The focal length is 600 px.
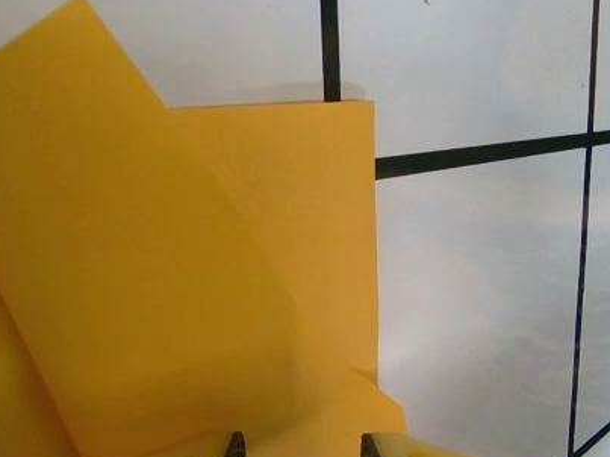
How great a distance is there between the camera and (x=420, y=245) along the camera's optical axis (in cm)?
12.2

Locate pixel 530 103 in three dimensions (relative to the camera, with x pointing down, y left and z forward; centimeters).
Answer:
(-3.0, -5.4, 14.5)

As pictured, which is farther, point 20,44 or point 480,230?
point 480,230

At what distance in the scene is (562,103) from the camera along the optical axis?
15.5 centimetres

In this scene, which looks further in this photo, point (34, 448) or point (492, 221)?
point (492, 221)

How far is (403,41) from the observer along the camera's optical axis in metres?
0.112

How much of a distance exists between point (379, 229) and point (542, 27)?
2.81 inches

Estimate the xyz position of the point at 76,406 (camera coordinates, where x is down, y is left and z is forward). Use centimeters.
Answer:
(2.2, 2.9, 7.4)

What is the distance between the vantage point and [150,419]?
0.266 feet

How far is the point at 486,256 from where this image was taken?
5.49 inches

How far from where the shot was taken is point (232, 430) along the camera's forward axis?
0.091m

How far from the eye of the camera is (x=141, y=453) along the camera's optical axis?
81 mm

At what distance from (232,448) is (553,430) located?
0.421 feet

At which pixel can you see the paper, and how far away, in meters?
[312, 253], 0.099 meters

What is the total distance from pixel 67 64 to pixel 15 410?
0.042 meters

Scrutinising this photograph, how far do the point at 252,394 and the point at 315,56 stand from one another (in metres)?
0.055

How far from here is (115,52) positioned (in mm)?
73
